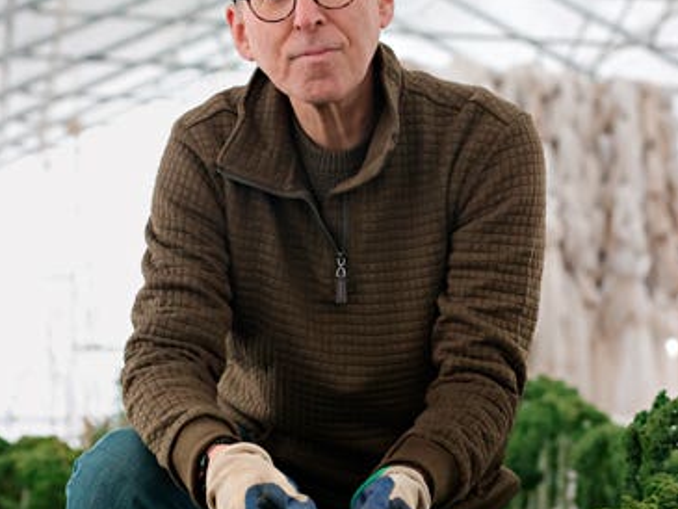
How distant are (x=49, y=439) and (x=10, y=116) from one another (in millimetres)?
7620

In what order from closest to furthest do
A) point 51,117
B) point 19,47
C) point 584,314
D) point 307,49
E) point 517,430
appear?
point 307,49, point 517,430, point 584,314, point 19,47, point 51,117

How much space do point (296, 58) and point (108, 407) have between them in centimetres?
309

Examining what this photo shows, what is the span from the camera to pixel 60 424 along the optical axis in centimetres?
688

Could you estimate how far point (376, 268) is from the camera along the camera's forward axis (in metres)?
1.68

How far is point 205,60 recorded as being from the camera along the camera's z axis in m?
11.2

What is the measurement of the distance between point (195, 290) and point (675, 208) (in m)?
5.53

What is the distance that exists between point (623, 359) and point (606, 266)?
447 mm

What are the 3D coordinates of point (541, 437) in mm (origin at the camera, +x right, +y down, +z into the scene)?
(406, 367, 2813)

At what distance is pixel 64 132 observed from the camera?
11.1 meters

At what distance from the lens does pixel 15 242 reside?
35.0 feet

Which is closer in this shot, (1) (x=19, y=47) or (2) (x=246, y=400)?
(2) (x=246, y=400)

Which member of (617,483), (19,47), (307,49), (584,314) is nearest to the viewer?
(307,49)

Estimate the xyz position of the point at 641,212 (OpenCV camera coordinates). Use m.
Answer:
(1.46, -0.20, 6.76)

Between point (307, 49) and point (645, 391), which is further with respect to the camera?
point (645, 391)

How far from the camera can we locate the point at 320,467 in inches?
69.2

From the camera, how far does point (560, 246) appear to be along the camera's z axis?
254 inches

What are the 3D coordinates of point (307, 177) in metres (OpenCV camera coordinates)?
(-0.04, -0.10, 1.74)

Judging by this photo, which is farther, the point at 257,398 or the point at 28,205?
the point at 28,205

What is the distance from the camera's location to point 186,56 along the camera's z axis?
10921 mm

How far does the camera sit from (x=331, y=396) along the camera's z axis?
1.72m

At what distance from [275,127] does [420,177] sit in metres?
0.19

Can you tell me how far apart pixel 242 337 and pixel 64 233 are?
871 centimetres
